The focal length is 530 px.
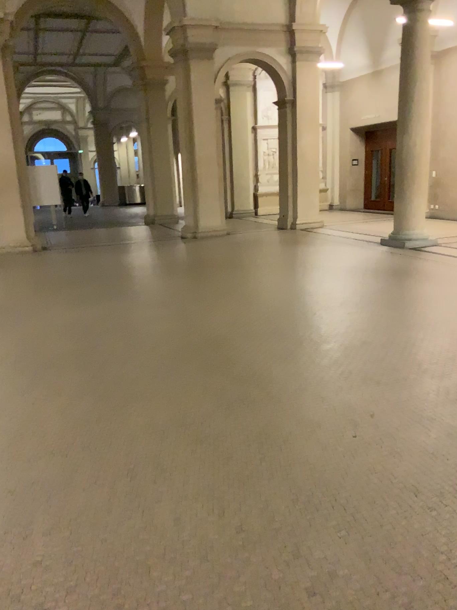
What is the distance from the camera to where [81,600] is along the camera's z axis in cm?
194

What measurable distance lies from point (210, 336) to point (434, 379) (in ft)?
6.58

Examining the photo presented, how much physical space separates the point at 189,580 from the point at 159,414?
1.47 m

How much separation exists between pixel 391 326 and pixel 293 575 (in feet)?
10.6

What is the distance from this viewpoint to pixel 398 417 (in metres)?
3.22

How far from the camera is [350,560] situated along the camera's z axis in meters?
2.09

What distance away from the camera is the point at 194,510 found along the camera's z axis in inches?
96.2

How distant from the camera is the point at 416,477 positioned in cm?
261

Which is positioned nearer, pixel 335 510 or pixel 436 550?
pixel 436 550

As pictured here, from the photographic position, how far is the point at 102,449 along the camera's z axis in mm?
3012

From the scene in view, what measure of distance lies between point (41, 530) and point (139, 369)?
194cm

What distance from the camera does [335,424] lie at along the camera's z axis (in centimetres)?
317

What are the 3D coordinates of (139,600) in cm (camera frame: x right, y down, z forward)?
(-32, 107, 194)

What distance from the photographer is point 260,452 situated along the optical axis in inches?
115

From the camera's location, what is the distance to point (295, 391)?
3658 mm

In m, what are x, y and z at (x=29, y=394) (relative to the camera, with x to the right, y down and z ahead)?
(-1.43, 0.64, 3.84)

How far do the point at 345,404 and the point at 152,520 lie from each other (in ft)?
5.05

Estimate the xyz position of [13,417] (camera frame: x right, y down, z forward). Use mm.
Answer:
(-1400, 732, 3486)

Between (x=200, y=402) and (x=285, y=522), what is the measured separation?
53.8 inches
